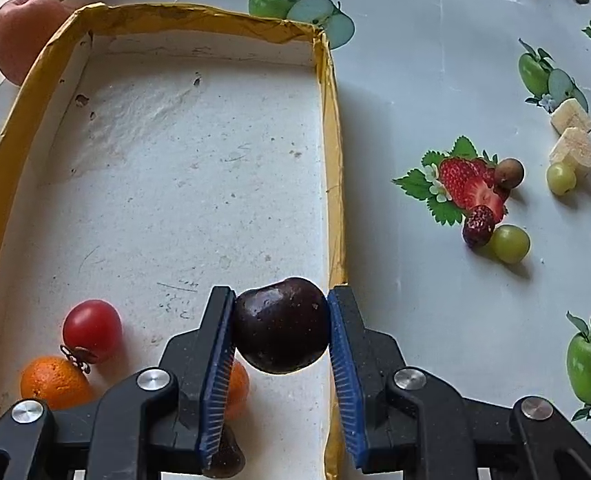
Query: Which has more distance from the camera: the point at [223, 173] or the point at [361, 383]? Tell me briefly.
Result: Farther: the point at [223, 173]
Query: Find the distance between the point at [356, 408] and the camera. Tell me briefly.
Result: Roughly 7.8 centimeters.
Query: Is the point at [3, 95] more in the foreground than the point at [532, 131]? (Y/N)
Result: Y.
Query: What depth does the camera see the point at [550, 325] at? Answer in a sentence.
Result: That's 24.3 centimeters.
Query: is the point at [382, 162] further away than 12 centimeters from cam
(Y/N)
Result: Y.
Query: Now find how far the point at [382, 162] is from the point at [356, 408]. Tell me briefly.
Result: About 22.4 centimeters.
